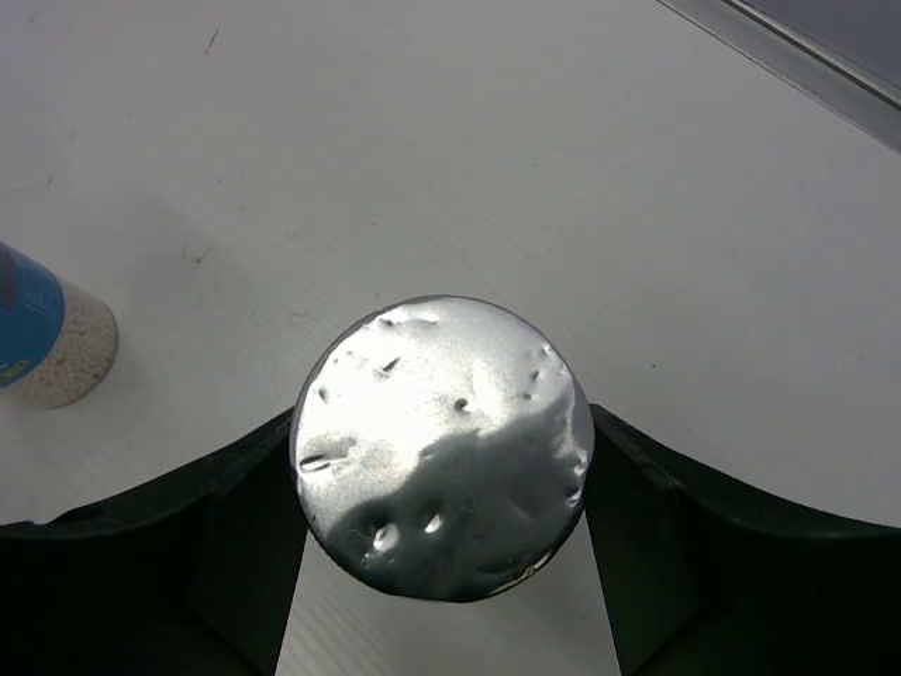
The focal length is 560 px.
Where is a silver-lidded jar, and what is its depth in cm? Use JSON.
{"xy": [442, 435], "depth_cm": 10.1}
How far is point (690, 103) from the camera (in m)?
0.295
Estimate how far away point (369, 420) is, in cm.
10.2
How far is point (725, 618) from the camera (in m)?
0.065
